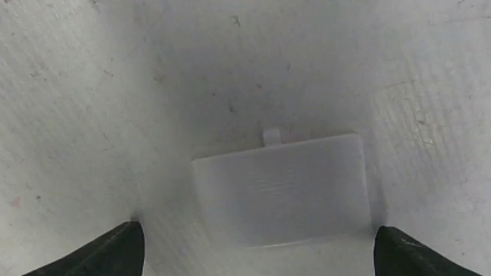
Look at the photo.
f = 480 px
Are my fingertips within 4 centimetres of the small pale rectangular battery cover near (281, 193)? yes
